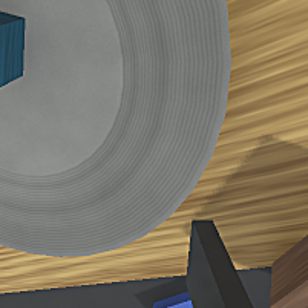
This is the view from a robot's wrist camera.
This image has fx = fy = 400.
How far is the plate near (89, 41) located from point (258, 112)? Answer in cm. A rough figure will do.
They're about 9cm apart.
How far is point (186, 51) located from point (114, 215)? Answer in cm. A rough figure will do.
They're about 11cm apart.
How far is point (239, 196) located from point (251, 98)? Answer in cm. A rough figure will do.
They're about 6cm apart.
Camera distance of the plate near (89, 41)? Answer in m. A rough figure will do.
It's roughly 0.21m from the lens.
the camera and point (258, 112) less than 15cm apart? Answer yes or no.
no
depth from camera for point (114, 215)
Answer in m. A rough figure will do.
Estimated at 0.24m.
